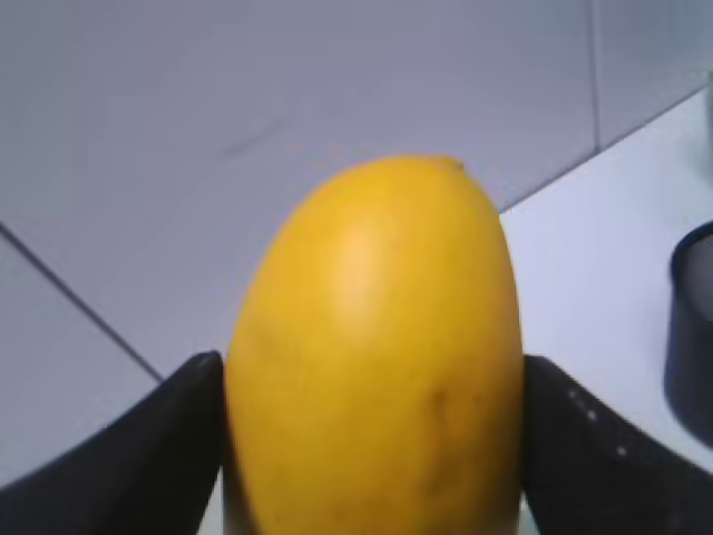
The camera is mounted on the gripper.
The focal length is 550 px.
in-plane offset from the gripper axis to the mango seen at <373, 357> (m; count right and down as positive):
+0.00, -0.03
